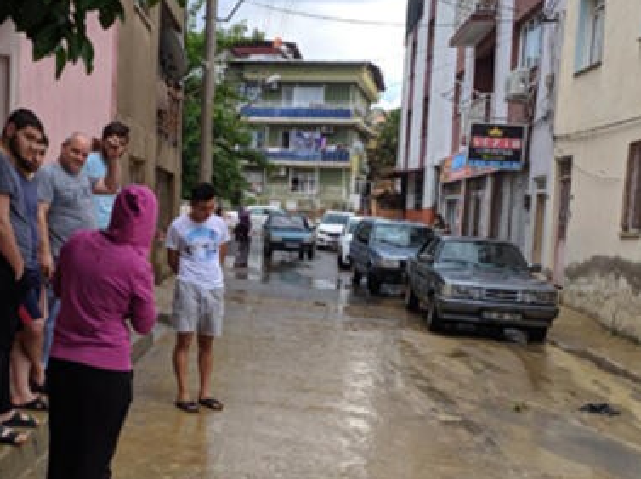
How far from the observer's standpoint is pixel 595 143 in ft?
56.4

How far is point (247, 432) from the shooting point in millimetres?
6934

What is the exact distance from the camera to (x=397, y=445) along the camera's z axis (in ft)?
22.7

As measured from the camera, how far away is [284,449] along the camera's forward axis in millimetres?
6509

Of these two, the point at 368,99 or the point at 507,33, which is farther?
the point at 368,99

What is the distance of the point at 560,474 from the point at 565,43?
1448cm

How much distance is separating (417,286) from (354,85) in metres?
52.8

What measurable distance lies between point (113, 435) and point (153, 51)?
13.9 meters

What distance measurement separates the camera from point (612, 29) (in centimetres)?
1684

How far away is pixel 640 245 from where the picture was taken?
14.4 metres

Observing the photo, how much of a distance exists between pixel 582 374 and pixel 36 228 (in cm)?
773

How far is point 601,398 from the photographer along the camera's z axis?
9.88 m

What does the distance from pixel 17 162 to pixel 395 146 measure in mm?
57400

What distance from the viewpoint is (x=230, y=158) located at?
3651cm

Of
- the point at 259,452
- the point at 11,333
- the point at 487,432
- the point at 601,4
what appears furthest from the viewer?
the point at 601,4

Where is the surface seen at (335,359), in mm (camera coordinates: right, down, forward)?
(173, 1386, 11004)

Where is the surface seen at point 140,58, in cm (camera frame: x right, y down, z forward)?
(-289, -288, 1540)

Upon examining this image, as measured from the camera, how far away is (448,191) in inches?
1314

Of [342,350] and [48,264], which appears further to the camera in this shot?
[342,350]

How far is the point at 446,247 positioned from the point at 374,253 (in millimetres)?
5736

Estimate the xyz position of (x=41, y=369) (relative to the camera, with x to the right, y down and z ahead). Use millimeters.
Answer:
(-1901, 886, 6396)

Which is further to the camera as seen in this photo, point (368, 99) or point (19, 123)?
point (368, 99)

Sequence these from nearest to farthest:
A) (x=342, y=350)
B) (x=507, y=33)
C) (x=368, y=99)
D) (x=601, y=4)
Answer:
(x=342, y=350) < (x=601, y=4) < (x=507, y=33) < (x=368, y=99)
